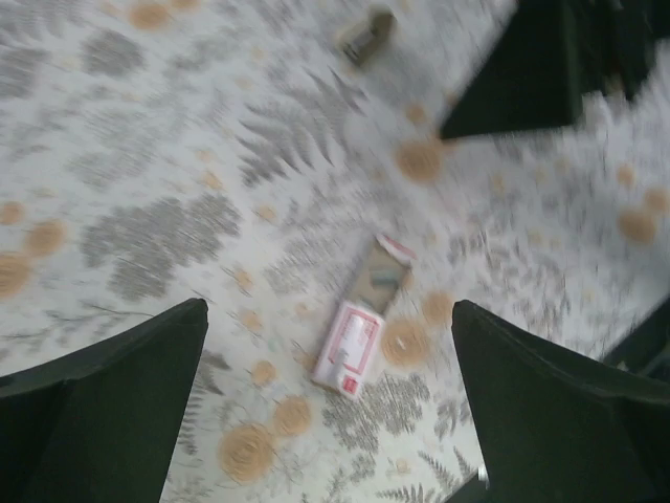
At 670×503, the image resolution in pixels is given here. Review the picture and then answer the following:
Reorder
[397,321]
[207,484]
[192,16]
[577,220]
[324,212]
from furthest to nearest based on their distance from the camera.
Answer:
[192,16] → [577,220] → [324,212] → [397,321] → [207,484]

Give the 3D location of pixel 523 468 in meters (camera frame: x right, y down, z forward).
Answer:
(0.044, 0.050, 0.095)

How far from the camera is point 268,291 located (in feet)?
1.10

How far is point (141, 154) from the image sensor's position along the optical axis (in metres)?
0.36

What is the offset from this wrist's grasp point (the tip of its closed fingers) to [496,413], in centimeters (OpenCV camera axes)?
(4.8, 2.4, -3.8)

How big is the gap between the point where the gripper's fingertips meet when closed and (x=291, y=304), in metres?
0.19

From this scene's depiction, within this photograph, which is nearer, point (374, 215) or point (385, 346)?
point (385, 346)

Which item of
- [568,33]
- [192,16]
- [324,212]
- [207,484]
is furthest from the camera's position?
[192,16]

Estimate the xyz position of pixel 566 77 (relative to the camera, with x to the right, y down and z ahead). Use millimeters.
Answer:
(105, -83, 185)

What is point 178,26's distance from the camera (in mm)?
413

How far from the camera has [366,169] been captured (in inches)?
15.06

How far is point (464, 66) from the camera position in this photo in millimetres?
435

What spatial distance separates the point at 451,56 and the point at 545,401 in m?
0.44

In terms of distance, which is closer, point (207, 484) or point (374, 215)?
point (207, 484)

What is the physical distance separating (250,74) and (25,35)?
0.22 m

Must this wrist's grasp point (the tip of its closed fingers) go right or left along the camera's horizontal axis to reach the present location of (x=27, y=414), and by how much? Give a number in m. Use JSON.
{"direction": "left", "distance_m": 0.046}

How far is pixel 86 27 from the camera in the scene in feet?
1.32

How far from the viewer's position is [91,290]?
322 millimetres

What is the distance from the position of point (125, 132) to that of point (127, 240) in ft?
0.35

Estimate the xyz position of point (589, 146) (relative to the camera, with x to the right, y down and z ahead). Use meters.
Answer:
(0.262, -0.115, 0.418)

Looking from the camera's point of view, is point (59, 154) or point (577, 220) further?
point (577, 220)

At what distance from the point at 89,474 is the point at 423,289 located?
29.8 cm

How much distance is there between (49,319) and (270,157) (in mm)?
223

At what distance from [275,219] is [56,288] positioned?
183mm

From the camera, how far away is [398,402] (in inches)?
12.58

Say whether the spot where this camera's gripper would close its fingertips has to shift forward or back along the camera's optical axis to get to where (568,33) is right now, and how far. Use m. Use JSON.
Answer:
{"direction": "forward", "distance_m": 0.028}

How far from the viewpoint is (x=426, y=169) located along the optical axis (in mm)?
389
